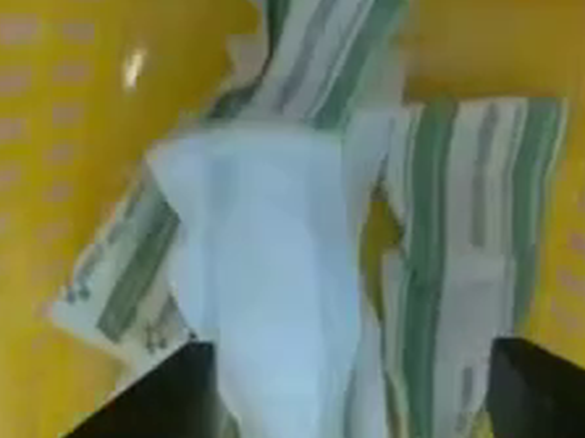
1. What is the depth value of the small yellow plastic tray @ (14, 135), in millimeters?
116 millimeters.
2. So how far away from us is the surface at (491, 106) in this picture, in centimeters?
14.9 centimeters.
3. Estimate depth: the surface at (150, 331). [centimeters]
14.7 centimeters.
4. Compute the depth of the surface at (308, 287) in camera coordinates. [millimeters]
137 millimeters.
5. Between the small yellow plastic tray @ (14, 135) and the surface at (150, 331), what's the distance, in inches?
1.8 inches.
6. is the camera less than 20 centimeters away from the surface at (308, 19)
Yes.
